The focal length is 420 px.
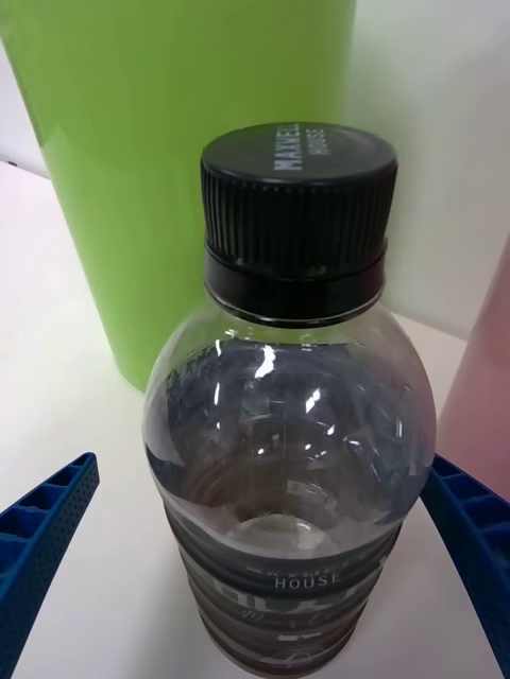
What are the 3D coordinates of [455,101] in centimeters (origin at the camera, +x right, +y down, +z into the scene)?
(11.6, -13.8, 23.5)

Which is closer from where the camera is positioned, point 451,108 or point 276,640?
point 276,640

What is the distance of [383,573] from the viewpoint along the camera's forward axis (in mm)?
184

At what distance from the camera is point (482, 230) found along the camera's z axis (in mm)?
263

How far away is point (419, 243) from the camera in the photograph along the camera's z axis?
11.60 inches

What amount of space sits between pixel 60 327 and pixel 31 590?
0.857ft

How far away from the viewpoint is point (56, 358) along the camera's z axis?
0.982 ft

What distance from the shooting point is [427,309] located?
0.318m

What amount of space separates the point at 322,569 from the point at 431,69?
0.264 metres

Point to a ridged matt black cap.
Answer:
(299, 216)

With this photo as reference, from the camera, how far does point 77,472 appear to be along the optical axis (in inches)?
5.10

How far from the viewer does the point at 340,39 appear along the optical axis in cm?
16.6

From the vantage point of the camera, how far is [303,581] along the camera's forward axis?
0.093 metres

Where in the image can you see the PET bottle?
(288, 467)

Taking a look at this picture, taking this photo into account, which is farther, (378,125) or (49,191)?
(49,191)

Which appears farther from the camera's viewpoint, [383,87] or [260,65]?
[383,87]

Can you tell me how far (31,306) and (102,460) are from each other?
18.3 cm

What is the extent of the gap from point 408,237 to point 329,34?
0.553 feet

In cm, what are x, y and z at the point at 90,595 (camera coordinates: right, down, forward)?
(-7.0, 11.1, 18.0)
